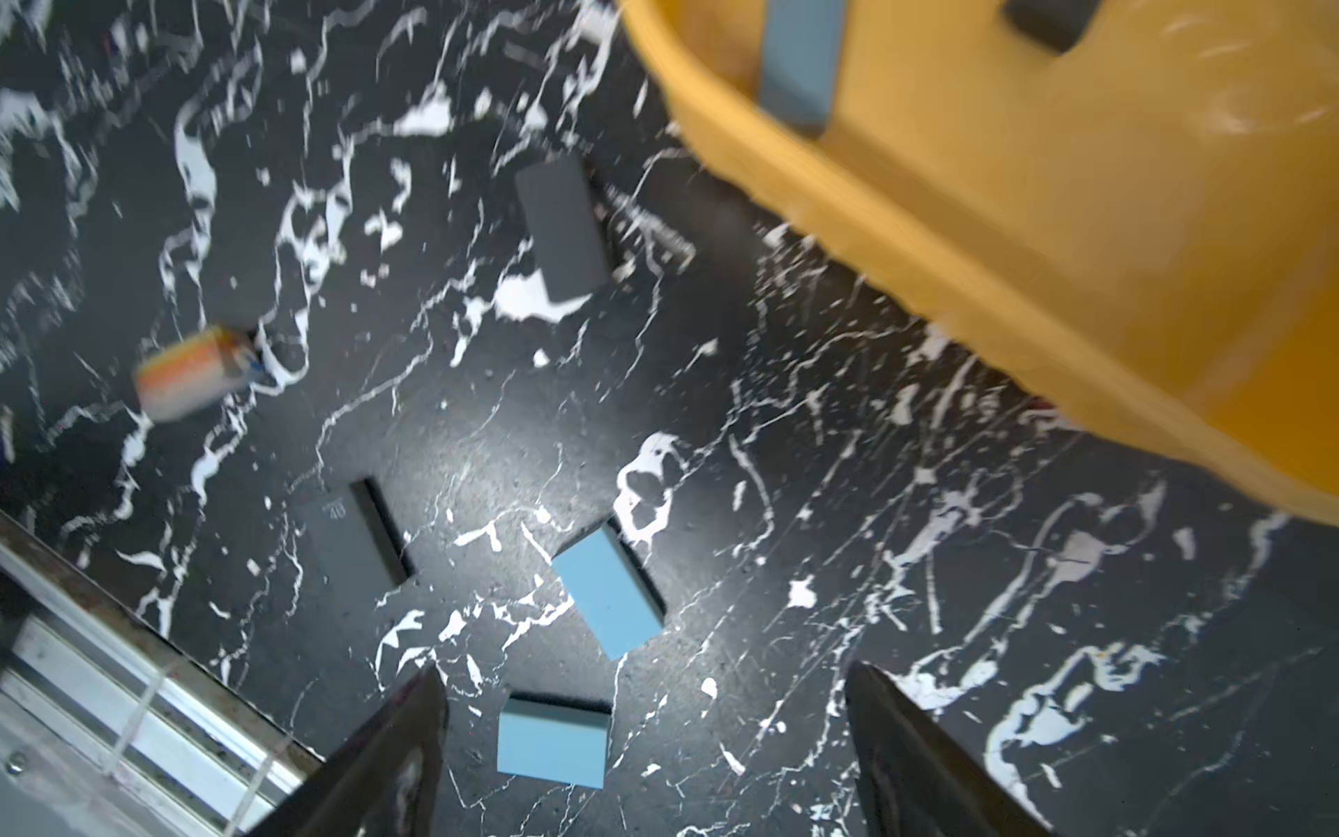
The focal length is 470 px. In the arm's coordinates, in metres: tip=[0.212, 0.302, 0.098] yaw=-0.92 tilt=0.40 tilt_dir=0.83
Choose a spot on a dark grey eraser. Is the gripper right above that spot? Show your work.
Dark grey eraser: pixel (551, 184)
Going straight down, the gripper lands at: (672, 545)
Error right in the picture: about -0.043 m
Error up in the picture: about 0.123 m
Picture right, in the arm's axes = (cos(yaw), sin(yaw)) = (cos(-0.92), sin(-0.92)) = (0.606, -0.796)
Picture up, in the arm's axes = (-sin(yaw), cos(yaw)) = (0.796, 0.606)
Move = error right * picture right + error up * picture up = -0.043 * (0.606, -0.796) + 0.123 * (0.796, 0.606) = (0.072, 0.109) m
Goal = tip + move = (0.212, 0.302) + (0.072, 0.109) = (0.284, 0.411) m
Length of the move = sqrt(0.072^2 + 0.109^2) = 0.131 m
Lined up (within 0.02 m)? 0.131 >= 0.02, so no
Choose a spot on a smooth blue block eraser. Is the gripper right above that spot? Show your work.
Smooth blue block eraser: pixel (621, 612)
Going straight down, the gripper lands at: (672, 545)
Error right in the picture: about -0.019 m
Error up in the picture: about -0.022 m
Picture right, in the arm's axes = (cos(yaw), sin(yaw)) = (cos(-0.92), sin(-0.92)) = (0.606, -0.796)
Picture up, in the arm's axes = (-sin(yaw), cos(yaw)) = (0.796, 0.606)
Move = error right * picture right + error up * picture up = -0.019 * (0.606, -0.796) + (-0.022) * (0.796, 0.606) = (-0.029, 0.002) m
Goal = tip + move = (0.212, 0.302) + (-0.029, 0.002) = (0.183, 0.304) m
Length of the move = sqrt((-0.029)^2 + 0.002^2) = 0.029 m
Lined up (within 0.02 m)? 0.029 >= 0.02, so no
